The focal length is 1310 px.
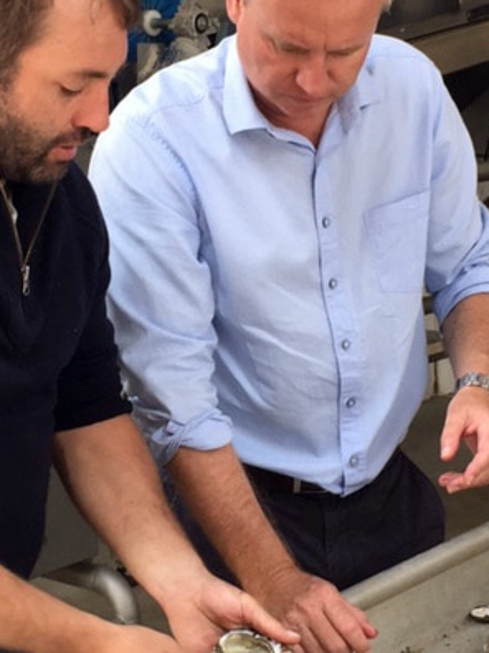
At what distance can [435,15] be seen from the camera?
3.01 m

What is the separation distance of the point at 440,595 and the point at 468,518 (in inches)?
80.7

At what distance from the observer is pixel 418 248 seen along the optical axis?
60.9 inches

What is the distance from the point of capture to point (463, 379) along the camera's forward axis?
5.08 ft

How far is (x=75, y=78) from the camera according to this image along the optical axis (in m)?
1.02

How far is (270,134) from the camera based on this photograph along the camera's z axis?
144 cm

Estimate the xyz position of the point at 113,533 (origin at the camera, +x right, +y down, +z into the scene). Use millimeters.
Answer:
(-126, 198, 1262)

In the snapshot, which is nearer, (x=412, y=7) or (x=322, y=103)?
(x=322, y=103)

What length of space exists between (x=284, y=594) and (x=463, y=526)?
2.13 m

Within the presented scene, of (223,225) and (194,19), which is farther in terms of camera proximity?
(194,19)

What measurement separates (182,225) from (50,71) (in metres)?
0.40

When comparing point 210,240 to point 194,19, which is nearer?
point 210,240

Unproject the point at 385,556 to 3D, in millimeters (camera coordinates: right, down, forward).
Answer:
(170, 276, 1586)

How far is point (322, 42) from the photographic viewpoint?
1.32 metres

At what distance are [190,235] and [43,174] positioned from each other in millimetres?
341

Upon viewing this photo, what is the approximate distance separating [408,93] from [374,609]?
0.60 meters

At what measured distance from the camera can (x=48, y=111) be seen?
1.03 m

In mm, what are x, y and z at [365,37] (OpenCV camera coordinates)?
(125, -298, 1345)

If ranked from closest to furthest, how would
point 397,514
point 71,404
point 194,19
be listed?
point 71,404, point 397,514, point 194,19

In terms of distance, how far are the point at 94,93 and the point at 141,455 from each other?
1.34ft

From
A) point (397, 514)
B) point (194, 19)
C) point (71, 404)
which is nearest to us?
point (71, 404)

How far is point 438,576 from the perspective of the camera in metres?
1.42

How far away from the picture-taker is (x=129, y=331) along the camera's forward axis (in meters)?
1.39
